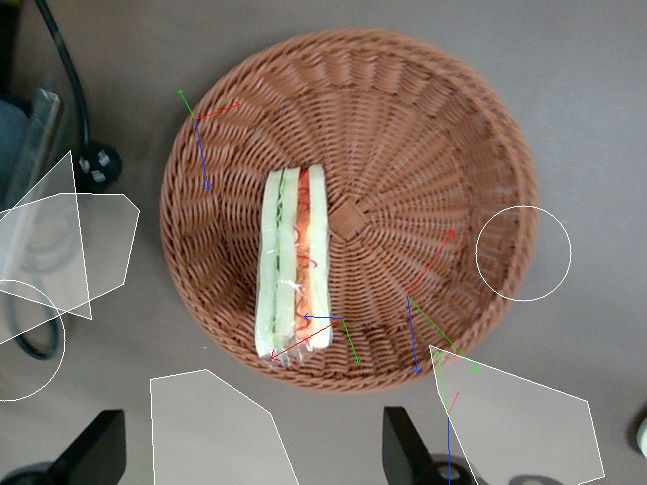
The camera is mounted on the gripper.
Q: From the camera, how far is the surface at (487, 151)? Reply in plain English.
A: Approximately 34.2 centimeters.
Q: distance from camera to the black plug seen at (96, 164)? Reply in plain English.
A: I'd say 36.0 centimeters.
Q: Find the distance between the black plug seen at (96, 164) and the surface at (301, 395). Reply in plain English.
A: Estimated: 28.9 centimeters.
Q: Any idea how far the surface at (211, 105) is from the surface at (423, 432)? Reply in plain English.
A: Around 38.0 centimeters, point to point.
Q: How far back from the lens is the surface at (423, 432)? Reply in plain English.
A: The depth is 46.8 centimeters.
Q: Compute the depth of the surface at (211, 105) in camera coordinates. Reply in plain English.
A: Roughly 32.0 centimeters from the viewpoint.
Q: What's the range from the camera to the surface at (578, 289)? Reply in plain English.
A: Its depth is about 42.0 centimeters.
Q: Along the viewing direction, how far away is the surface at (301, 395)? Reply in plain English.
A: 45.5 centimeters from the camera.
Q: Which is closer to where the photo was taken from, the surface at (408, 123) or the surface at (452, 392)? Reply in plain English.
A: The surface at (408, 123).
